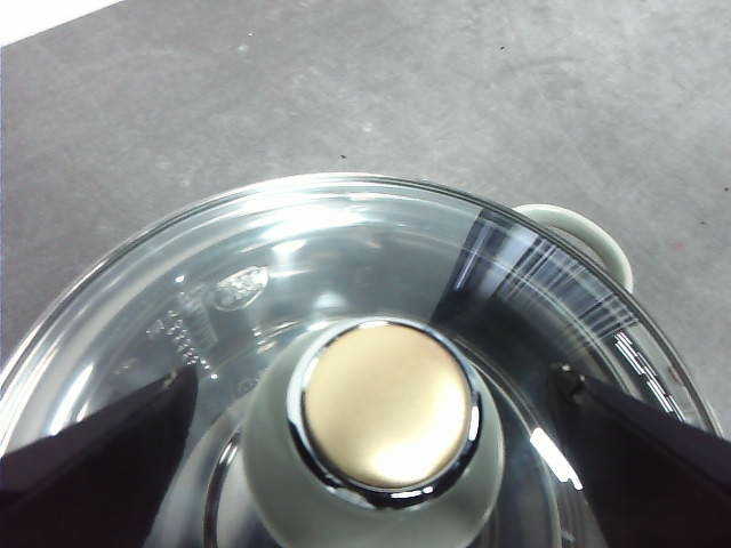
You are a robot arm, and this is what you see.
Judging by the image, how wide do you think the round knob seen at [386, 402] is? about 1.6 inches
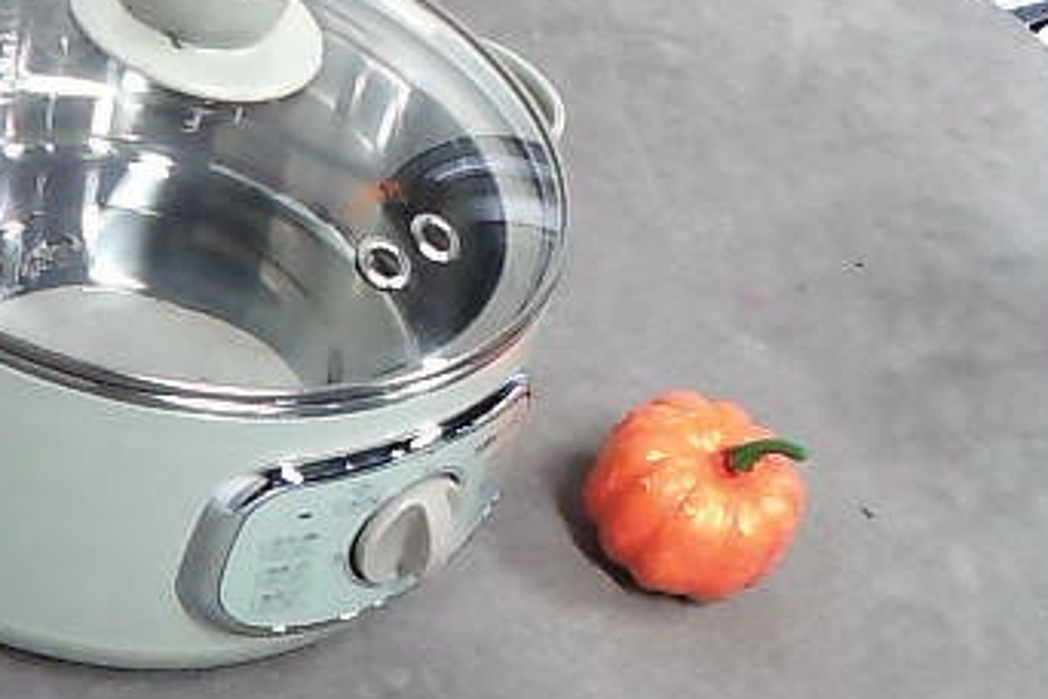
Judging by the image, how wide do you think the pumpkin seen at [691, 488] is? about 3.1 inches
